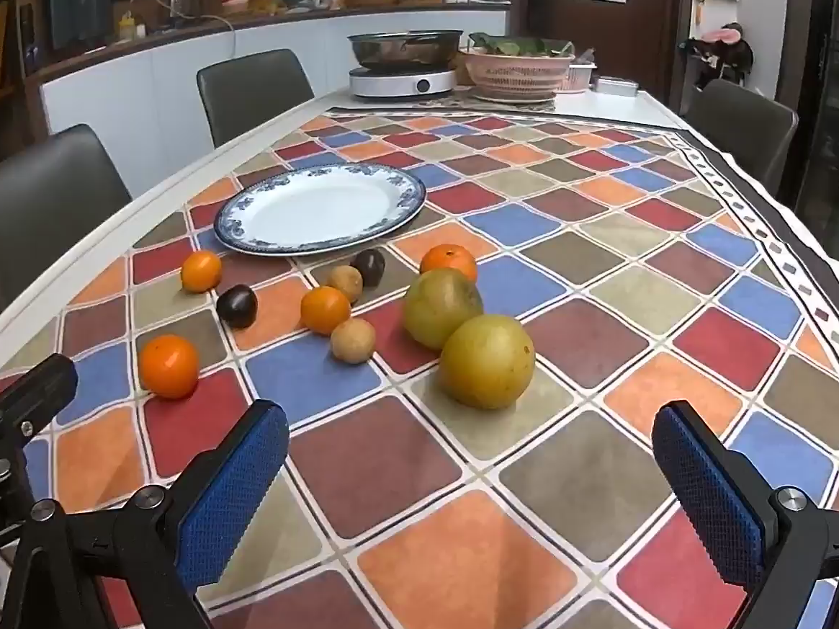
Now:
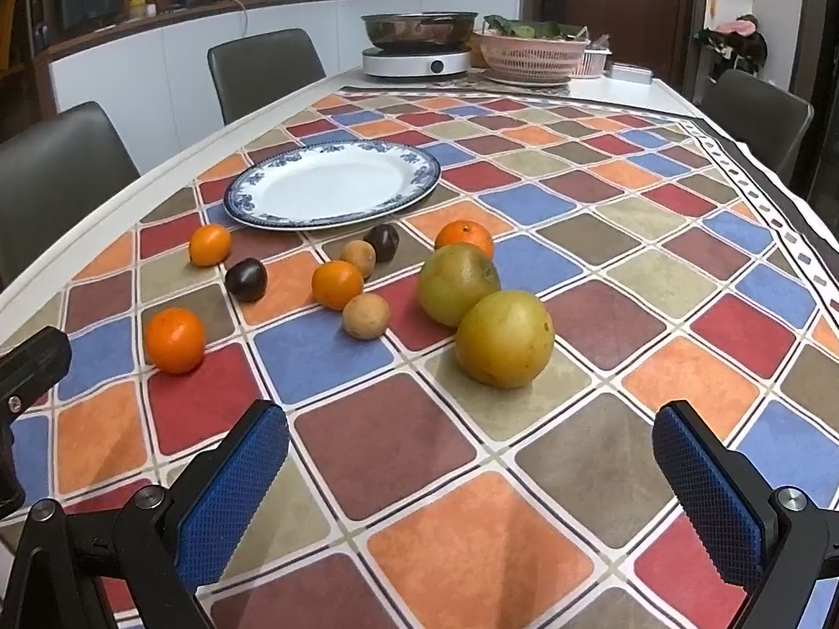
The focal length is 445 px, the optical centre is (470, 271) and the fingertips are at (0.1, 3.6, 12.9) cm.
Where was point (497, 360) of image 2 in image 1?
[480, 383]
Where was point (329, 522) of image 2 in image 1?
[320, 540]
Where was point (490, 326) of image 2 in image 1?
[472, 350]
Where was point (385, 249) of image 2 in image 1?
[372, 274]
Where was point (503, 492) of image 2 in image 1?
[487, 510]
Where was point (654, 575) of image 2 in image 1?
[636, 586]
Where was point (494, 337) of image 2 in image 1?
[476, 360]
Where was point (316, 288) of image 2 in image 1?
[305, 313]
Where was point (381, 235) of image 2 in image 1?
[367, 259]
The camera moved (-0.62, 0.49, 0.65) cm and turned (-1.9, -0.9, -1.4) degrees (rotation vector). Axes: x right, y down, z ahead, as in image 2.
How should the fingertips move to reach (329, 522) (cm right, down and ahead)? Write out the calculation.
In image 1: (320, 540)
Lens distortion: too large to triangulate
Depth by eye ≈ 15.9 cm
Right of the camera ≈ -5.9 cm
Down from the camera ≈ 10.5 cm
From the fingertips = (right, down, depth) - fingertips = (-5.9, 10.5, 15.9) - (0.1, 3.6, 12.9) = (-6.0, 6.9, 3.0) cm
Between the fingers? no
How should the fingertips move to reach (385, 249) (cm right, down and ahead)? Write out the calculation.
In image 1: (372, 274)
Lens distortion: small
Corrected for the turn = (372, 274) rotated by (1.9, 0.9, 1.4) degrees = (379, 257)
Disparity in y = 257 - 249 = 8 px, too small to triangulate
Depth by eye ≈ 30.9 cm
Right of the camera = (x - centre x) × depth / focal length = (385 - 470) × 30.9 / 445 = -5.9 cm
Down from the camera = (y - centre y) × depth / focal length = (249 - 271) × 30.9 / 445 = -1.5 cm
From the fingertips = (right, down, depth) - fingertips = (-5.9, -1.5, 30.9) - (0.1, 3.6, 12.9) = (-6.0, -5.1, 18.0) cm
Between the fingers? no
